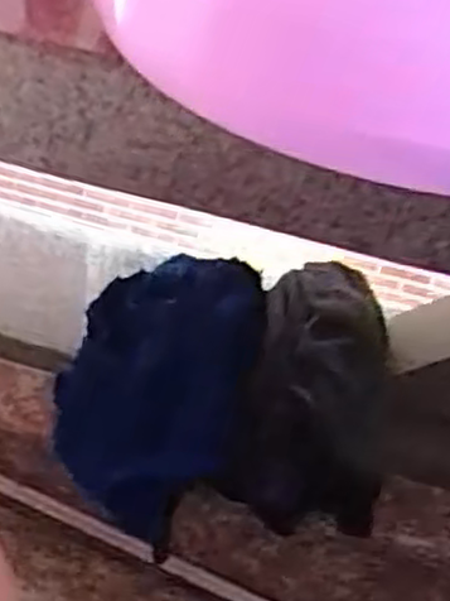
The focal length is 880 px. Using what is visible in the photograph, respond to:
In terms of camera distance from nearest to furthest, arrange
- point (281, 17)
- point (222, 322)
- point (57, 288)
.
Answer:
1. point (281, 17)
2. point (222, 322)
3. point (57, 288)

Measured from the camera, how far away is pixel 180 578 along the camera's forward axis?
1.495ft

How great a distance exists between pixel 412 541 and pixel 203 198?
0.579 feet

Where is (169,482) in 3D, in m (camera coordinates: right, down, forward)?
(-0.024, 0.081, 0.382)

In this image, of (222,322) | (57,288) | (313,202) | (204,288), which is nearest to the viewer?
(313,202)

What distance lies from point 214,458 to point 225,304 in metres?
0.086

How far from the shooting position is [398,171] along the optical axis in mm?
276

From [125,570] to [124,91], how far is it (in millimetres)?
241

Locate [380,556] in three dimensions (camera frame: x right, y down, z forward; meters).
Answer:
(0.075, 0.123, 0.419)

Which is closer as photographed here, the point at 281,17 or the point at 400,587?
the point at 281,17

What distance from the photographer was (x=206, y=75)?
32.0 centimetres

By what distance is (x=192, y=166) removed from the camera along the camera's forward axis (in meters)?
0.362

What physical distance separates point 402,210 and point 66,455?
17.7cm

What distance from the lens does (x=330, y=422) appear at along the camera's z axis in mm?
374

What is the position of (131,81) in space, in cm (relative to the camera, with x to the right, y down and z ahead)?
(-3.6, -8.3, 34.6)

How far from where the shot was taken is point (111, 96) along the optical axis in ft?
1.160

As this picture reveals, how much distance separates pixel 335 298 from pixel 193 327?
7.6 cm

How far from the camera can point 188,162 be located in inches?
14.22

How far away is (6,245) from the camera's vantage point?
562mm

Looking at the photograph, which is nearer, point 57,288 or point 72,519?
point 72,519

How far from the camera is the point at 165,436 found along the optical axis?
15.07 inches

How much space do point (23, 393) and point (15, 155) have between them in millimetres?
117
